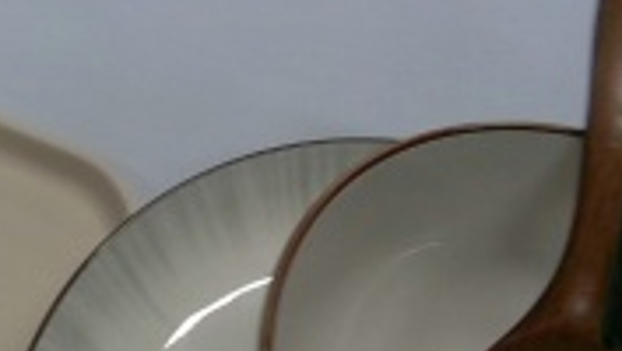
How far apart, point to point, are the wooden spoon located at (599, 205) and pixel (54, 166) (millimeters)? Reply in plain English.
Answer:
Close to 147 mm.
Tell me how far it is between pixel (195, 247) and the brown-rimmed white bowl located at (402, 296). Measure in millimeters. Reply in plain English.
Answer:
About 57 mm.
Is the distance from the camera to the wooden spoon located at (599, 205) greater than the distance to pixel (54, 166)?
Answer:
no
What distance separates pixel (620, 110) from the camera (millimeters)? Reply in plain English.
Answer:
Roughly 170 mm.
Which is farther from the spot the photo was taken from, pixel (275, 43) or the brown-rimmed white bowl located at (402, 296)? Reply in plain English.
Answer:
Pixel (275, 43) is the farther one.
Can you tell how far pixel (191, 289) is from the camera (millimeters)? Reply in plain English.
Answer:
203 mm.
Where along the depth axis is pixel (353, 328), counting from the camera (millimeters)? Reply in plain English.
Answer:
Depth: 175 mm.
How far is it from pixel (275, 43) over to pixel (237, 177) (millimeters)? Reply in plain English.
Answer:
About 86 mm.
